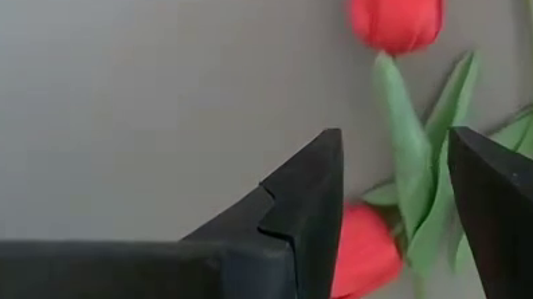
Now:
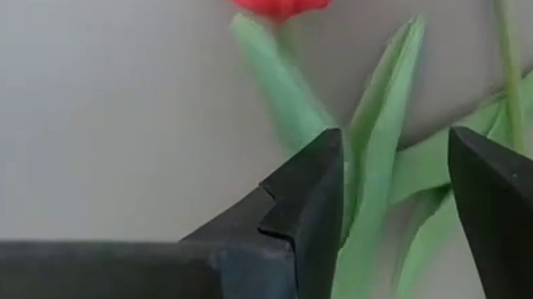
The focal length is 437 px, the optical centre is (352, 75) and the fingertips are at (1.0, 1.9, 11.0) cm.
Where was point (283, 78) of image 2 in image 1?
[404, 101]
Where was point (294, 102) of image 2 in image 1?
[406, 119]
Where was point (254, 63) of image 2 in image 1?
[385, 91]
